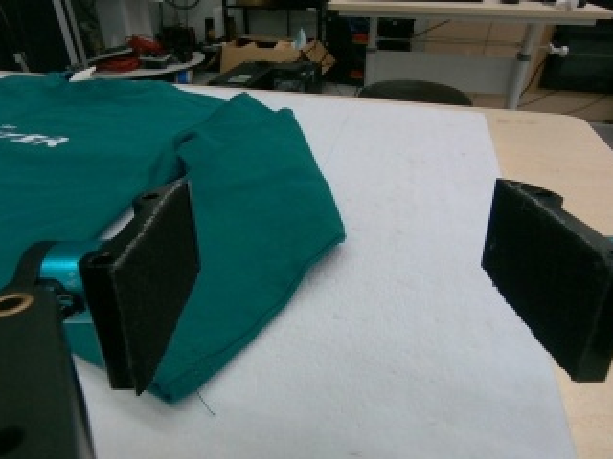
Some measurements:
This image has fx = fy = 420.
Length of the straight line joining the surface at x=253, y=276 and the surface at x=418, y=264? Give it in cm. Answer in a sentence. A string stretched from the surface at x=253, y=276 to the surface at x=418, y=264 would measure 8.1 cm.
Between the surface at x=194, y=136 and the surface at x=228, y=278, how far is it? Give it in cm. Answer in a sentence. The distance of the surface at x=228, y=278 from the surface at x=194, y=136 is about 13.8 cm.
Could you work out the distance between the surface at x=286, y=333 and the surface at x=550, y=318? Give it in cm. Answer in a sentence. The real-world distance between the surface at x=286, y=333 and the surface at x=550, y=318 is approximately 10.5 cm.
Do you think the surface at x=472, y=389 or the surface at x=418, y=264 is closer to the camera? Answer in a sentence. Of the surface at x=472, y=389 and the surface at x=418, y=264, nearest the camera position is the surface at x=472, y=389.
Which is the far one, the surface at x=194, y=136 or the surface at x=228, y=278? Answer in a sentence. From the camera's viewpoint, the farther of the surface at x=194, y=136 and the surface at x=228, y=278 is the surface at x=194, y=136.
